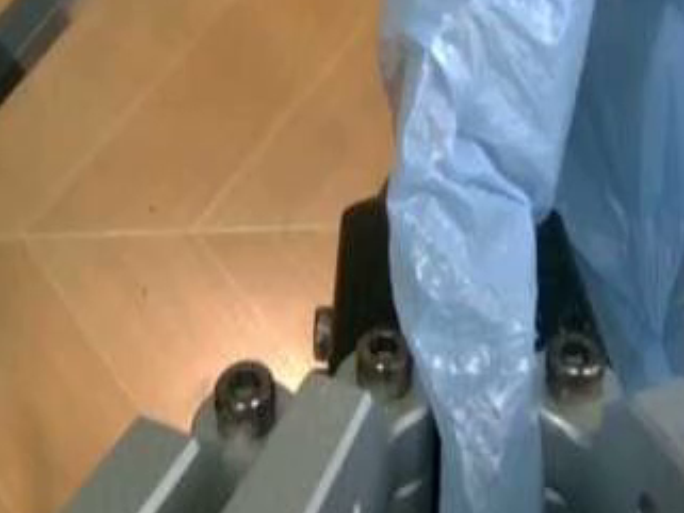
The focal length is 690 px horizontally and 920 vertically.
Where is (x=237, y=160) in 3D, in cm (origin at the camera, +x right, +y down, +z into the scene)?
(-11.9, -8.5, 80.9)

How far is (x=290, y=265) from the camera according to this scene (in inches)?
30.71

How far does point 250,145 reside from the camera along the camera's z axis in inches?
31.99

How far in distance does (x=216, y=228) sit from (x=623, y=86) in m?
0.630

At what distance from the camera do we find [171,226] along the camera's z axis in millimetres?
795

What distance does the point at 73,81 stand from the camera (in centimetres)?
83.8

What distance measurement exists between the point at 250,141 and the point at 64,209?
217 millimetres

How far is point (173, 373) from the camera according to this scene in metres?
0.760

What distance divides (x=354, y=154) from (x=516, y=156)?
71.7 cm

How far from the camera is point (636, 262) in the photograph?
225 mm

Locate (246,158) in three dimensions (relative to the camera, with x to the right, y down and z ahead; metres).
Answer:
(-0.109, -0.087, 0.809)

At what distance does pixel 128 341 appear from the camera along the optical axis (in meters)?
0.769

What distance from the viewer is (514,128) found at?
0.303ft

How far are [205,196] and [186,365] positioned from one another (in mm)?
145

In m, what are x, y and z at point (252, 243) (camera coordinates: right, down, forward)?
(-0.098, -0.012, 0.787)

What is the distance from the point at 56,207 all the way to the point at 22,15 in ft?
0.594

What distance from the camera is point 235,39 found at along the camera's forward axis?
2.763ft
